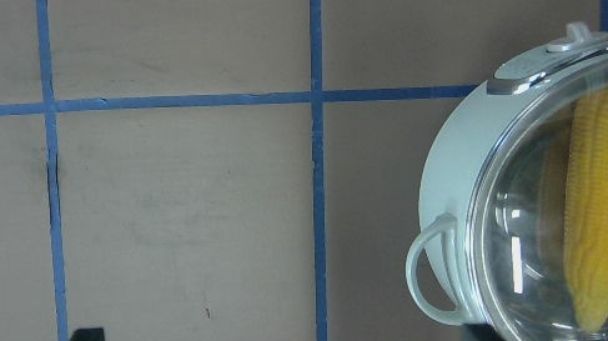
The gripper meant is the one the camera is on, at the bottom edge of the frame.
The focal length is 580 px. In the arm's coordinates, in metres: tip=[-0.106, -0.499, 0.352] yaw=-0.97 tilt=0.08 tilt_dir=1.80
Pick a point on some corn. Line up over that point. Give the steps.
Corn: pixel (597, 180)
Spot straight below the gripper: (277, 166)
Offset right in the image ≈ 0.223 m
Offset up in the image ≈ 0.002 m
Image right, in the arm's axes = (cos(yaw), sin(yaw)) = (cos(-0.97), sin(-0.97)) = (0.565, -0.825)
Image up, in the arm's axes = (-sin(yaw), cos(yaw)) = (0.825, 0.565)
Move = offset right * image right + offset up * image up = 0.223 * (0.565, -0.825) + 0.002 * (0.825, 0.565) = (0.128, -0.183) m
Target = tip + move = (-0.106, -0.499) + (0.128, -0.183) = (0.022, -0.682) m
Length of the move = sqrt(0.128^2 + (-0.183)^2) = 0.223 m
Lined up before moving (within 0.02 m)? 0.223 >= 0.02, so no
